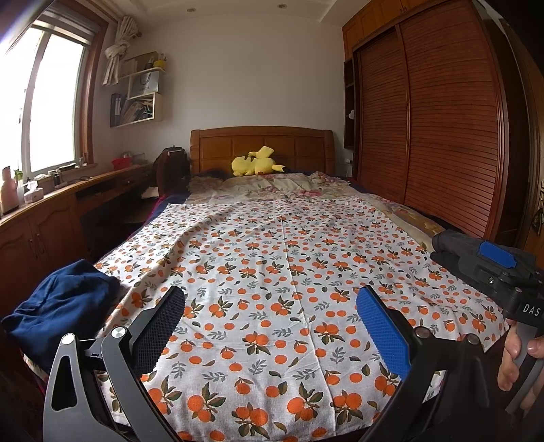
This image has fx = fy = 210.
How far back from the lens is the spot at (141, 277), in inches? I'd estimate 19.3 inches.
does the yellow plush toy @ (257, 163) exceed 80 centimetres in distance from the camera Yes
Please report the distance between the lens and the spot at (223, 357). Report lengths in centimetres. Somewhere near 31.2 centimetres.
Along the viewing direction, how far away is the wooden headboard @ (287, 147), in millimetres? I'd estimate 2023 millimetres.
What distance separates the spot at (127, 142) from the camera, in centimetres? Its depth is about 185.6 centimetres.
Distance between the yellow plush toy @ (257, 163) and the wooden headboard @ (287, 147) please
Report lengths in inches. It comes to 16.1 inches.
